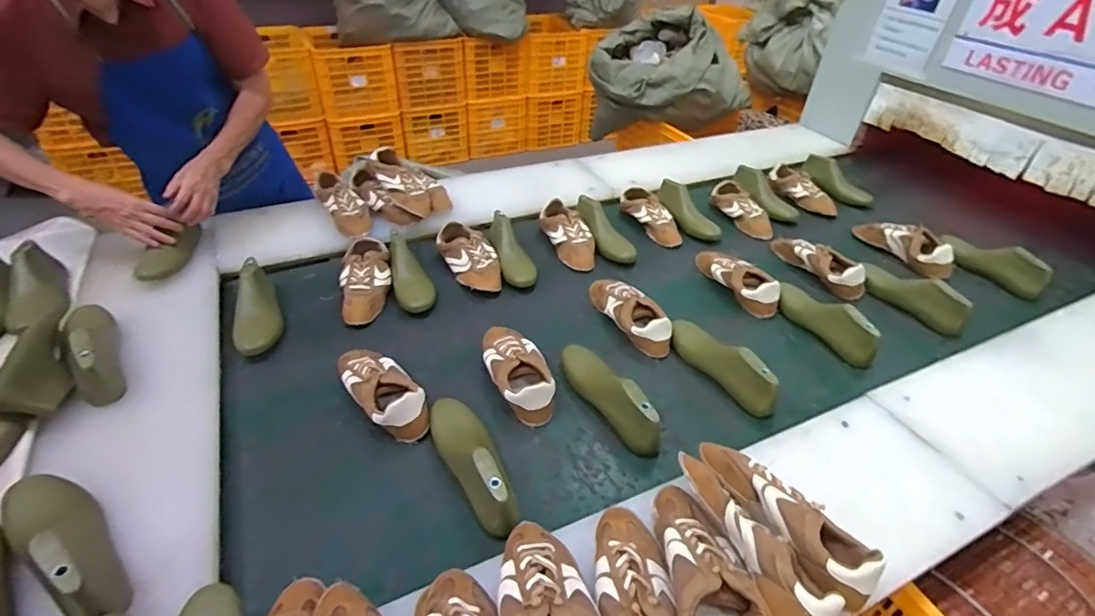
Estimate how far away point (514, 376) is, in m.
0.916
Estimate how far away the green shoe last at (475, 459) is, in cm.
78.6
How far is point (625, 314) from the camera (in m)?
1.065
